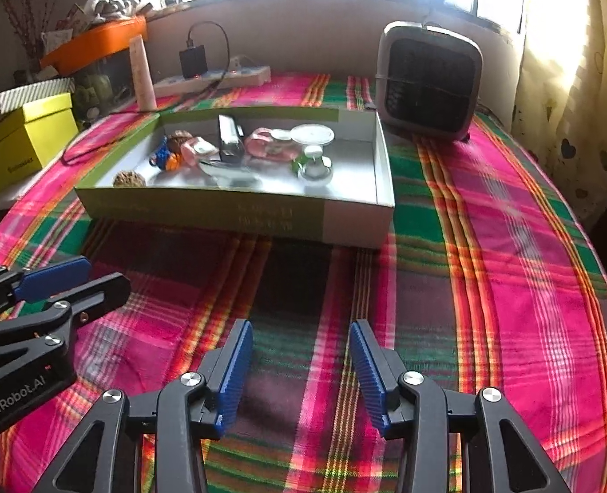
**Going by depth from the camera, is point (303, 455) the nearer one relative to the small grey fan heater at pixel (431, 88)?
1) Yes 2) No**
1

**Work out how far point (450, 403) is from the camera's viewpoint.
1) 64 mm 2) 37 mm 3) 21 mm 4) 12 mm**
1

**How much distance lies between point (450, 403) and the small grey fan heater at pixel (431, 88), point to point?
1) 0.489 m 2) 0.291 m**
2

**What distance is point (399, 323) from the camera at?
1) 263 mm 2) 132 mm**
2

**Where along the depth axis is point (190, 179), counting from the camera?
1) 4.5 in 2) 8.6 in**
2

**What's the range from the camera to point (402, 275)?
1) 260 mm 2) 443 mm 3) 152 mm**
3

